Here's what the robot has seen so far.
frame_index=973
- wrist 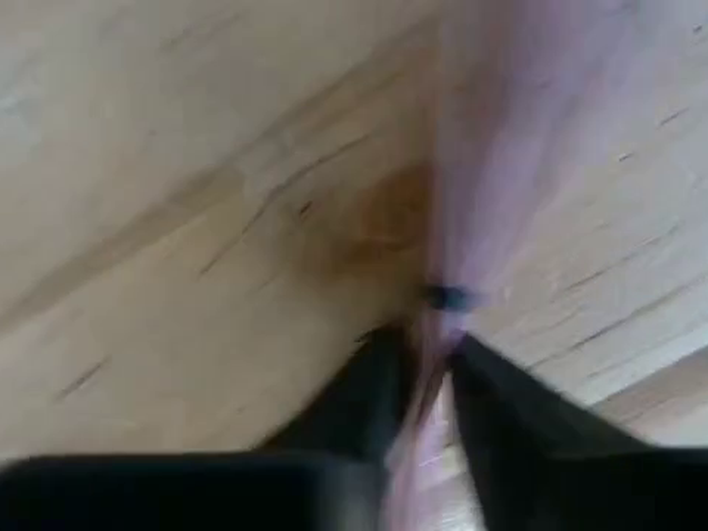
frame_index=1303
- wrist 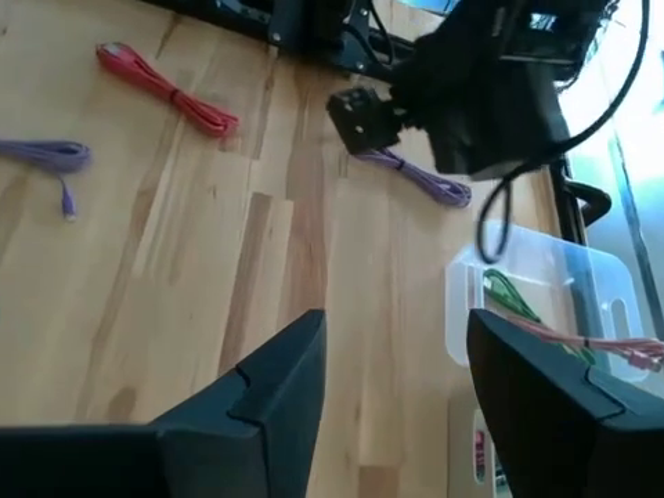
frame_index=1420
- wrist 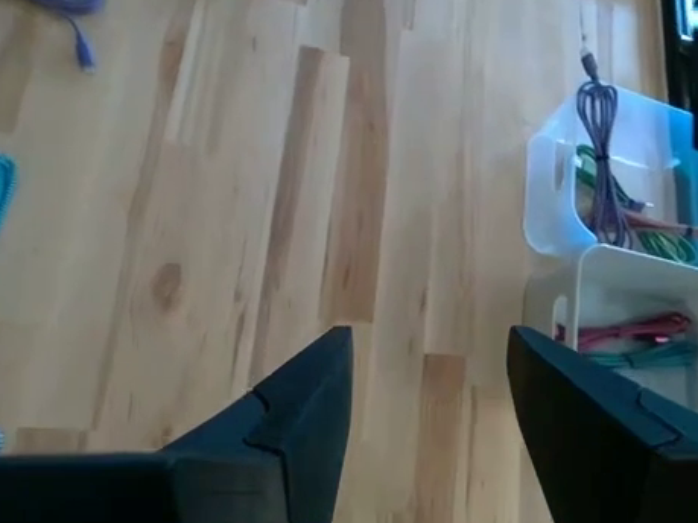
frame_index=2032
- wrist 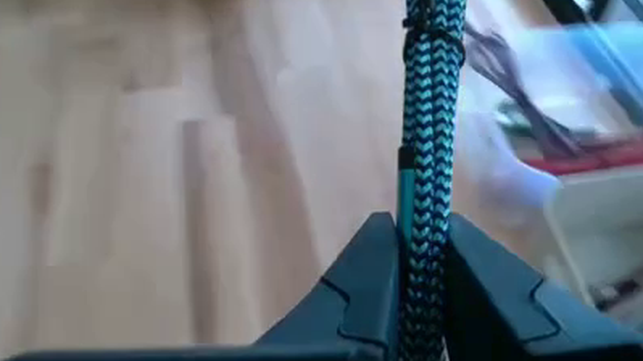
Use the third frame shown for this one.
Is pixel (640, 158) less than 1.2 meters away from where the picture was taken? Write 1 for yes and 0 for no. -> 1
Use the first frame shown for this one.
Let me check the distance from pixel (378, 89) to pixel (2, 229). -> 0.069 meters.
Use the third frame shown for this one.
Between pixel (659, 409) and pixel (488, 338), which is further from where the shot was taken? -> Pixel (488, 338).
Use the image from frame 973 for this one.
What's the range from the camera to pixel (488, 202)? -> 0.083 meters.
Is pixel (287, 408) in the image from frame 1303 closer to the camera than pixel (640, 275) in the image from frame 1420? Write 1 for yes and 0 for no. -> 1
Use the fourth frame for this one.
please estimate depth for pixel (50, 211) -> 0.387 meters.
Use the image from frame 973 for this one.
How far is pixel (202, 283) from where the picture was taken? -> 0.089 meters.
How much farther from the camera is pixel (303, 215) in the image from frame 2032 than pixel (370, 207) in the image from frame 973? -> 0.313 meters.
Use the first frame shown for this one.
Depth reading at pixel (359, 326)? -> 0.091 meters.
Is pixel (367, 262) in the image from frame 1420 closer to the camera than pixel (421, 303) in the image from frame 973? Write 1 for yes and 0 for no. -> 0
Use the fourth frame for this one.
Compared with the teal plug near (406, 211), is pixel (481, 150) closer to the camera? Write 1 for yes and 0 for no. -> 0
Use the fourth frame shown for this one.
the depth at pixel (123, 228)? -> 0.382 meters.
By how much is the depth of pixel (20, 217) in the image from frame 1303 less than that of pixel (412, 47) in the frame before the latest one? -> 0.062 meters.
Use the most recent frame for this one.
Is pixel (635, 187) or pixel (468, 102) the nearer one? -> Pixel (635, 187).
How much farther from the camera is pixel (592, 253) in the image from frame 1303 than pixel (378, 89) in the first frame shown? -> 0.410 meters.
